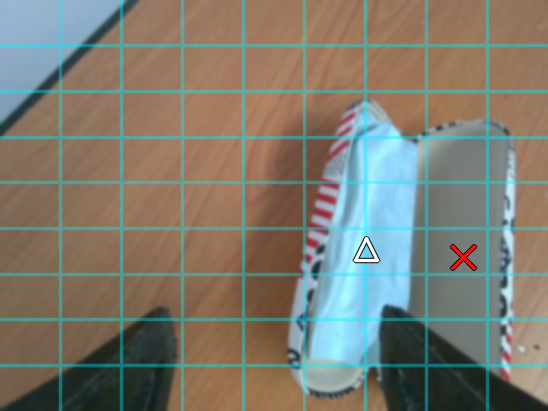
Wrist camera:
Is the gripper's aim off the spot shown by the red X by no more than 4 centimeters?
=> no
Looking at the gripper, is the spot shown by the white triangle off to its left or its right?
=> right
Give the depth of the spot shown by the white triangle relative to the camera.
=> roughly 18.9 centimeters
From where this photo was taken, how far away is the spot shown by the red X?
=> roughly 17.1 centimeters
